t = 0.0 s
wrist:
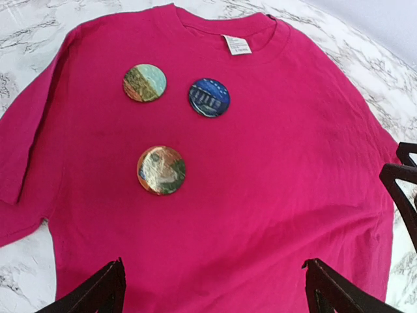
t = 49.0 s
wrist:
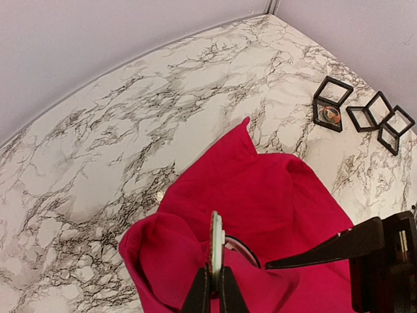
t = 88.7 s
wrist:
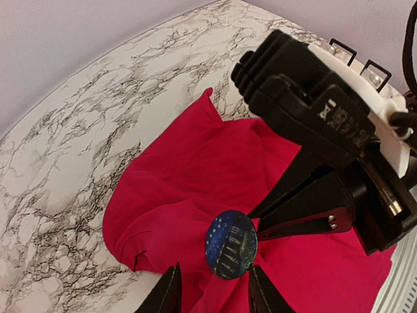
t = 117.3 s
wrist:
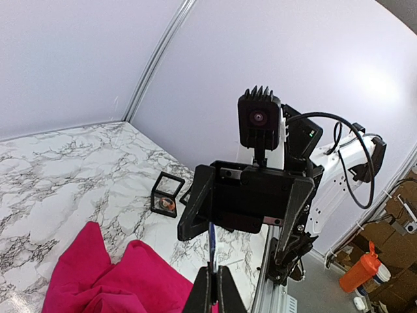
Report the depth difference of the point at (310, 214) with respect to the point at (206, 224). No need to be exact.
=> 296 mm
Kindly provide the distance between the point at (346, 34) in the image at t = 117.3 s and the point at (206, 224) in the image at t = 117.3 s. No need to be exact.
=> 769 mm
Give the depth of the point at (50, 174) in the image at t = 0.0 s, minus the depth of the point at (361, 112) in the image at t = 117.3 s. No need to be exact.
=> -452 mm
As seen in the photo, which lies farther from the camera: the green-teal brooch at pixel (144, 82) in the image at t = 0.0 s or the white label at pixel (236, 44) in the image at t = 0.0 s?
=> the white label
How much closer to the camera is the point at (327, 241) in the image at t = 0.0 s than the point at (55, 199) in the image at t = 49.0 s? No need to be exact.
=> 83 mm
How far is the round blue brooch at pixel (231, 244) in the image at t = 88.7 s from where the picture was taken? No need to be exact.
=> 126 mm
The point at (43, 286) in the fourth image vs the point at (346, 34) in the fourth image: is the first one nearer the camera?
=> yep
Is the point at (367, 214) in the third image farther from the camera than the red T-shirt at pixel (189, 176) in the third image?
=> nope
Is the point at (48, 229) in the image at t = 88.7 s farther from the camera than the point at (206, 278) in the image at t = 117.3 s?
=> yep
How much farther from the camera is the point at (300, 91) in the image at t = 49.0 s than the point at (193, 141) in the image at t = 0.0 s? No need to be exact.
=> 252 mm
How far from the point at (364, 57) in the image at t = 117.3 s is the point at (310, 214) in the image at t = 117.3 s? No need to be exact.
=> 560 mm
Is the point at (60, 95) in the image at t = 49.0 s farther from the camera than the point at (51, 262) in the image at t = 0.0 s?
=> yep
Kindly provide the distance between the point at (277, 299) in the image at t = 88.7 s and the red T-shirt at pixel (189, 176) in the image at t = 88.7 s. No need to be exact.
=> 256 mm
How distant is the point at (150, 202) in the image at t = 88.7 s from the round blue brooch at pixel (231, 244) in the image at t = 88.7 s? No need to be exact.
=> 171 mm
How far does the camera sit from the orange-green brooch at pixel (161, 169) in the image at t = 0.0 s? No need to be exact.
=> 190 mm
